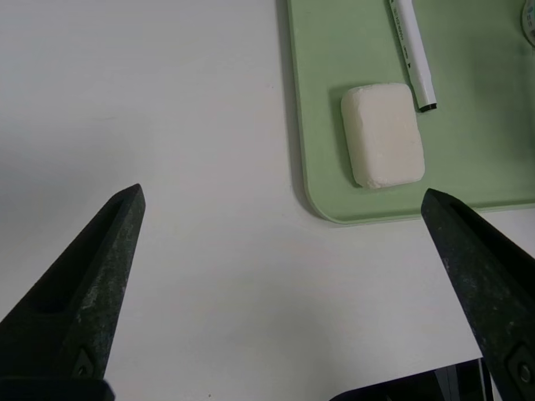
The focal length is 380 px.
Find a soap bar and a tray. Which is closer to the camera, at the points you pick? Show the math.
Soap bar: at (378, 115), depth ≈ 30.6 cm
Tray: at (492, 129), depth ≈ 37.4 cm
Compare the depths: 30.6 < 37.4
Closer: soap bar
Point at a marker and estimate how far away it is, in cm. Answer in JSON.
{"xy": [404, 21], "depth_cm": 33.7}
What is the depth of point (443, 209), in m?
0.110
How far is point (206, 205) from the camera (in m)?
0.291
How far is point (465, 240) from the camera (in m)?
0.099
